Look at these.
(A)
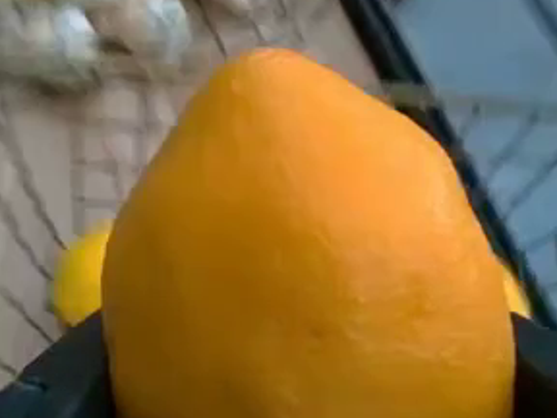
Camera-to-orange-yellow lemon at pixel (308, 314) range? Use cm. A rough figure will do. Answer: Around 7 cm
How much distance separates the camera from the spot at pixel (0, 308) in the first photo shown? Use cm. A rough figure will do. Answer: Around 30 cm
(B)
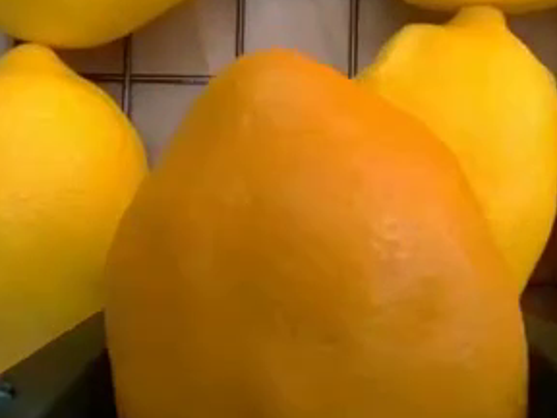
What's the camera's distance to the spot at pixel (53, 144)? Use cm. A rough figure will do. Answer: Around 11 cm
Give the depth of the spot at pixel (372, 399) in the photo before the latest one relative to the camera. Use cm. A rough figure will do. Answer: Around 7 cm
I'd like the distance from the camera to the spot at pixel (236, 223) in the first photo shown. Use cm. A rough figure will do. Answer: Around 7 cm
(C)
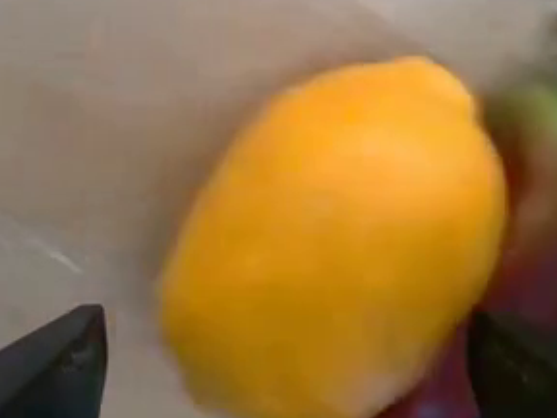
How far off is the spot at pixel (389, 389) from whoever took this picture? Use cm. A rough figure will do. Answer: Around 11 cm
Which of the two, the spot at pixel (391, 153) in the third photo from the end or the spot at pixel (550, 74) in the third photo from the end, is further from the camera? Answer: The spot at pixel (550, 74) in the third photo from the end
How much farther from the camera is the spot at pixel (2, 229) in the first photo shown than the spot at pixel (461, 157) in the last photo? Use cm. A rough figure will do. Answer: 22 cm
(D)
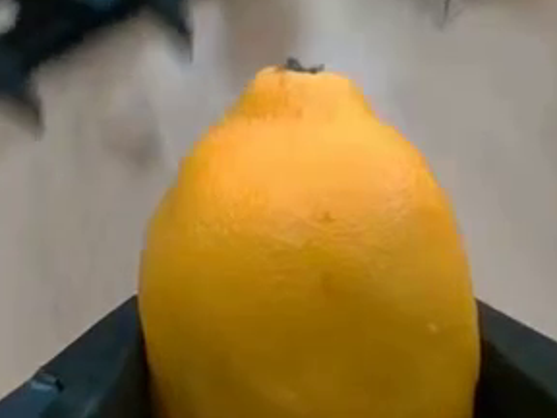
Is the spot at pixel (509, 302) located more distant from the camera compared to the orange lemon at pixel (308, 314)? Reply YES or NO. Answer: YES
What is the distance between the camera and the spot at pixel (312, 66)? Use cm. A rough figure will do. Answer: Around 43 cm
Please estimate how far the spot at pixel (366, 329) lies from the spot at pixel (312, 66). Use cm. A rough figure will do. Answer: Around 37 cm
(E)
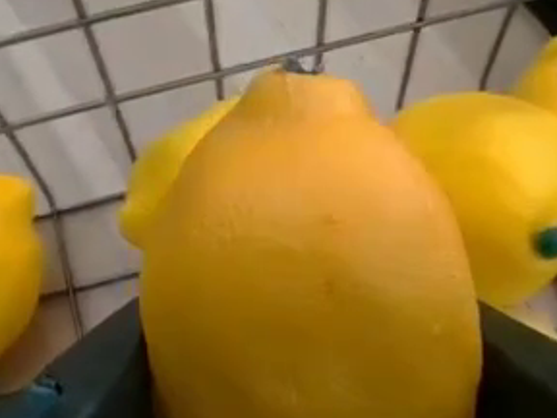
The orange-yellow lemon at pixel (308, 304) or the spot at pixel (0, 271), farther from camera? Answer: The spot at pixel (0, 271)
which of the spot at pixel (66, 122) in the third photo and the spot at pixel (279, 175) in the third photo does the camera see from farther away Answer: The spot at pixel (66, 122) in the third photo
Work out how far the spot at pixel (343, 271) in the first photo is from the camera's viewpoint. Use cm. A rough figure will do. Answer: Around 7 cm
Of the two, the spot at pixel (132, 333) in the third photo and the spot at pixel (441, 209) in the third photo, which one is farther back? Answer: The spot at pixel (132, 333) in the third photo
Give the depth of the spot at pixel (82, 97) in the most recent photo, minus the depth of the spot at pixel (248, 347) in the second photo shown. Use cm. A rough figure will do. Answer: 13 cm
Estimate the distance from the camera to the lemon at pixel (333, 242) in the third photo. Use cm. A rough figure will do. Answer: Around 10 cm
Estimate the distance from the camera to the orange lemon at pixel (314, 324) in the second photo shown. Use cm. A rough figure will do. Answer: Around 7 cm
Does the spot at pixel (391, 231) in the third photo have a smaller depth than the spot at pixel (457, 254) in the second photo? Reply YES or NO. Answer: NO
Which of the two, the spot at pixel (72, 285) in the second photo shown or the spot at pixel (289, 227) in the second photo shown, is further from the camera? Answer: The spot at pixel (72, 285) in the second photo shown
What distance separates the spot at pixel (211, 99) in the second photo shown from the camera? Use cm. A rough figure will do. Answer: Around 8 cm
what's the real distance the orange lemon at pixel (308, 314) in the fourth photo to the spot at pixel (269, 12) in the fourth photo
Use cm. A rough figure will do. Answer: Around 45 cm
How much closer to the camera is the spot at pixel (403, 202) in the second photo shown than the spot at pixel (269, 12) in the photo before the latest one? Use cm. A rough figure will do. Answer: 42 cm
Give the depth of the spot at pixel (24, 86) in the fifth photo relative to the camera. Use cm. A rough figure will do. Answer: Around 20 cm
